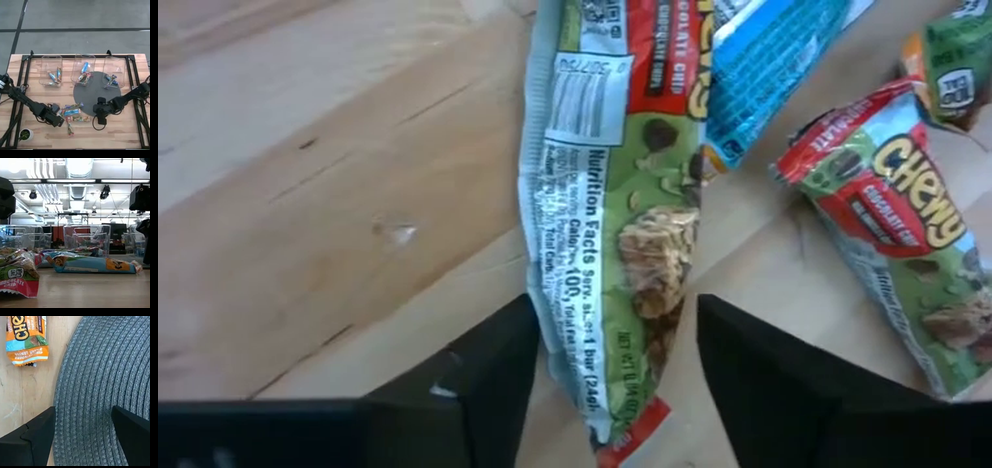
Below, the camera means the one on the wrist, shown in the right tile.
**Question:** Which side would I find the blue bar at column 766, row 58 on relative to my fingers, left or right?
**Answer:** right

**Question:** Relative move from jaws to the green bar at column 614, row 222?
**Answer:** 0 centimeters left, 3 centimeters up, 1 centimeter back

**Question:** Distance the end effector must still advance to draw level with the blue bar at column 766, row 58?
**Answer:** 1 centimeter

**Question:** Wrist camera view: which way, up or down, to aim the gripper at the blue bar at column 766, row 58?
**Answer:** up

